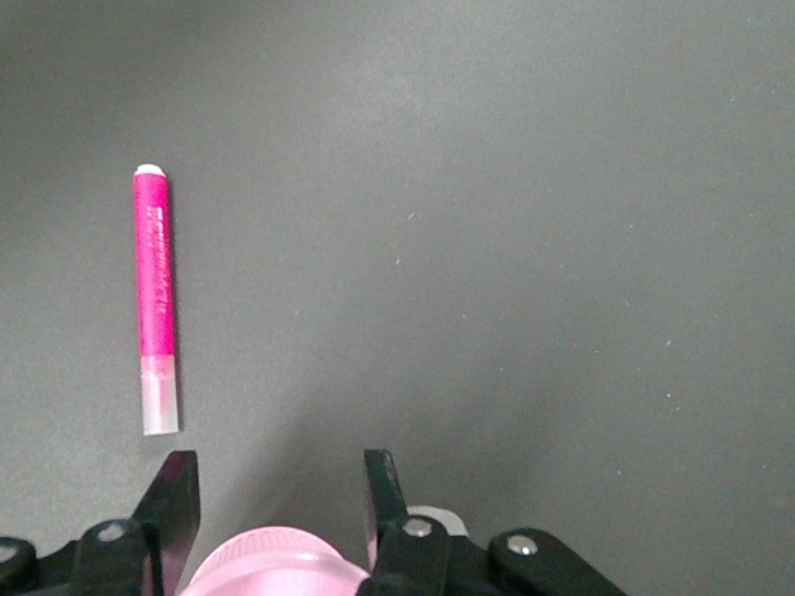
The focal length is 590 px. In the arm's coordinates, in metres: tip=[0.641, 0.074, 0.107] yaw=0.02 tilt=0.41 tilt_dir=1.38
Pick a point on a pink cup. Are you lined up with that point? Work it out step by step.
Pink cup: pixel (274, 584)
Where the gripper would land: (276, 495)
Error right in the picture ≈ -0.001 m
Error up in the picture ≈ -0.024 m
Picture right, in the arm's axes = (cos(yaw), sin(yaw)) = (cos(0.02), sin(0.02)) = (1.000, 0.020)
Picture up, in the arm's axes = (-sin(yaw), cos(yaw)) = (-0.020, 1.000)
Move = error right × picture right + error up × picture up = -0.001 × (1.000, 0.020) + (-0.024) × (-0.020, 1.000) = (-0.001, -0.024) m
Target = tip + move = (0.641, 0.074) + (-0.001, -0.024) = (0.640, 0.050) m
Length of the move = √((-0.001)² + (-0.024)²) = 0.024 m
Lined up (within 0.02 m)? 0.024 ≥ 0.02, so no
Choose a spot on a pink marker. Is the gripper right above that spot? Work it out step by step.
Pink marker: pixel (151, 190)
Where the gripper would land: (276, 495)
Error right in the picture ≈ -0.063 m
Error up in the picture ≈ 0.144 m
Picture right, in the arm's axes = (cos(yaw), sin(yaw)) = (cos(0.02), sin(0.02)) = (1.000, 0.020)
Picture up, in the arm's axes = (-sin(yaw), cos(yaw)) = (-0.020, 1.000)
Move = error right × picture right + error up × picture up = -0.063 × (1.000, 0.020) + 0.144 × (-0.020, 1.000) = (-0.066, 0.143) m
Target = tip + move = (0.641, 0.074) + (-0.066, 0.143) = (0.575, 0.217) m
Length of the move = √((-0.066)² + 0.143²) = 0.157 m
Lined up (within 0.02 m)? 0.157 ≥ 0.02, so no
